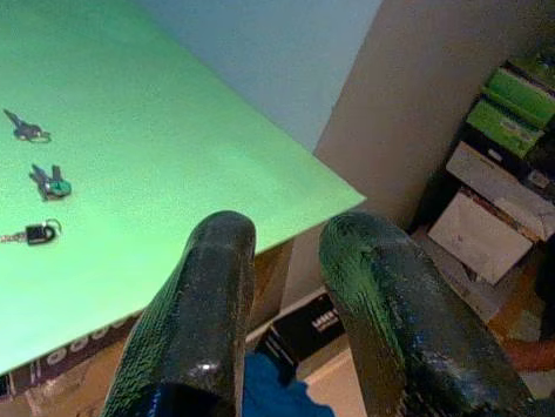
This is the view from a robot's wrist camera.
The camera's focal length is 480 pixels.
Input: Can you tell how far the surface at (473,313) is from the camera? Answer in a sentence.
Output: Its depth is about 7.3cm.
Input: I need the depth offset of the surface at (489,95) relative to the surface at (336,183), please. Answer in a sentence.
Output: The surface at (489,95) is 28.5cm farther back.
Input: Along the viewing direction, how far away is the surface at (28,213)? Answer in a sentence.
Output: It's roughly 38.3cm from the lens.
